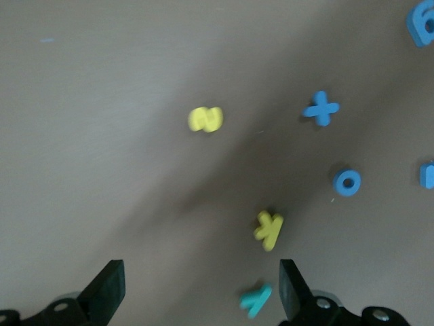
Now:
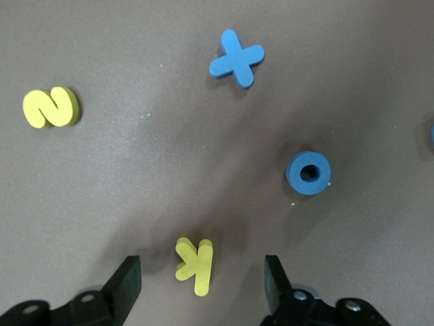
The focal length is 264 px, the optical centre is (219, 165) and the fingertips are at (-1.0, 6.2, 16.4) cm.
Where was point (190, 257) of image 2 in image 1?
[267, 224]
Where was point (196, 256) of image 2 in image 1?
[270, 224]
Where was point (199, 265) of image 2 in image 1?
[271, 230]
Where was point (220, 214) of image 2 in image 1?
[290, 199]
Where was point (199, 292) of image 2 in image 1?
[267, 248]
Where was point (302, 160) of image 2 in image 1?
[346, 174]
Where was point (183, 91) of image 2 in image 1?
[283, 120]
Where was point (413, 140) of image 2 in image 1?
[409, 172]
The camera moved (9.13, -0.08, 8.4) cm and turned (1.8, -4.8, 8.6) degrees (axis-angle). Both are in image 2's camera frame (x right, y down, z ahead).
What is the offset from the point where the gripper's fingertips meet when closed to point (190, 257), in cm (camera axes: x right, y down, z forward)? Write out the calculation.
Same point in image 1: (267, 224)
Lens distortion: small
Without the rotation = (267, 224) rotated by (-1.8, 4.8, -8.6) degrees = (300, 224)
Parallax in x = 300 − 190 = 110 px
Pixels from centre = 300 − 219 = 81 px
Depth = (focal length × move right − pixels from centre × move ahead) ÷ parallax = (264 × 9.13 − 81 × 8.4) ÷ 110 = (2410.32 − 680.4) ÷ 110 = 1729.92 ÷ 110 = 15.7 cm
Right of the camera = (x − centre x) × depth ÷ focal length = (190 − 219) × 15.7 ÷ 264 = -1.7 cm
Down from the camera = (y − centre y) × depth ÷ focal length = (257 − 165) × 15.7 ÷ 264 = 5.5 cm
From the fingertips = (right, down, depth) − fingertips = (-1.7, 5.5, 15.7) − (-1.0, 6.2, 16.4) = (-0.7, -0.7, -0.7) cm
Between the fingers? yes
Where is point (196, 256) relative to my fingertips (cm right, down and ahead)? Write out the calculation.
Same point in image 1: (270, 224)
Lens distortion: small
Without the rotation = (270, 224) rotated by (-1.8, 4.8, -8.6) degrees = (303, 224)
Parallax in x = 303 − 196 = 107 px
Pixels from centre = 303 − 219 = 84 px
Depth = (focal length × move right − pixels from centre × move ahead) ÷ parallax = (264 × 9.13 − 84 × 8.4) ÷ 107 = (2410.32 − 705.6) ÷ 107 = 1704.72 ÷ 107 = 15.9 cm
Right of the camera = (x − centre x) × depth ÷ focal length = (196 − 219) × 15.9 ÷ 264 = -1.4 cm
Down from the camera = (y − centre y) × depth ÷ focal length = (256 − 165) × 15.9 ÷ 264 = 5.5 cm
From the fingertips = (right, down, depth) − fingertips = (-1.4, 5.5, 15.9) − (-1.0, 6.2, 16.4) = (-0.4, -0.7, -0.5) cm
Between the fingers? yes
